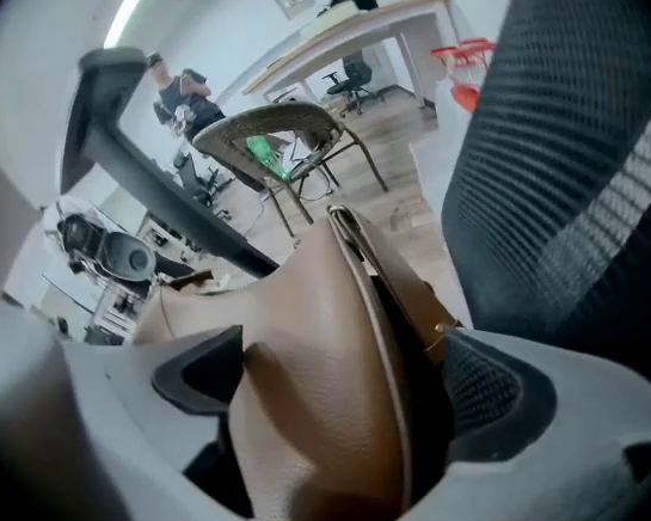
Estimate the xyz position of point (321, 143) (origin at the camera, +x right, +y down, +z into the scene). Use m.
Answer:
(-0.015, -0.409, 0.556)

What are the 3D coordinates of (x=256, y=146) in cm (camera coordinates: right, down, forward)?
(-25.1, -40.0, 54.3)

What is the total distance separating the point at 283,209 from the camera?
1380 mm

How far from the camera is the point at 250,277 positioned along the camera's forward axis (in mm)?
1126

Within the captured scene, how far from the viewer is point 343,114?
2215 mm

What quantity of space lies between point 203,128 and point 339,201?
1.326m

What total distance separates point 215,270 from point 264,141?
134.1cm

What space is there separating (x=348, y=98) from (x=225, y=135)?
2.905 m

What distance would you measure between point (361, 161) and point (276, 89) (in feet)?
2.413

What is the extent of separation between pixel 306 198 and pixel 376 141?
0.755m

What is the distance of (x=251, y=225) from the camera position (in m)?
1.583

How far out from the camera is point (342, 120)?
2.089 meters

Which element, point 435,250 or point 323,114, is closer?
point 323,114

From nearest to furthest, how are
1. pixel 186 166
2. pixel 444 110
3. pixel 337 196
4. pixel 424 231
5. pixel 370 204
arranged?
1. pixel 444 110
2. pixel 424 231
3. pixel 370 204
4. pixel 337 196
5. pixel 186 166

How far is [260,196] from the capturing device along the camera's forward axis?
1.788m

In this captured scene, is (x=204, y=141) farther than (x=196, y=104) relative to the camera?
No

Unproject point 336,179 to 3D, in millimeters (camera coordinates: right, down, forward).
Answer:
(74, -573, 1196)

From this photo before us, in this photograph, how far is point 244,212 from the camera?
193.4 centimetres

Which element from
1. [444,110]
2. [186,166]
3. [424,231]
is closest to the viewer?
[444,110]

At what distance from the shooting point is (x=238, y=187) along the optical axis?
9.808ft

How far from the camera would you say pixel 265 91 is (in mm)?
629

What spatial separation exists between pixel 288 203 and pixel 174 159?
1.970 meters

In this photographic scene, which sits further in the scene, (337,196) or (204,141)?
(337,196)
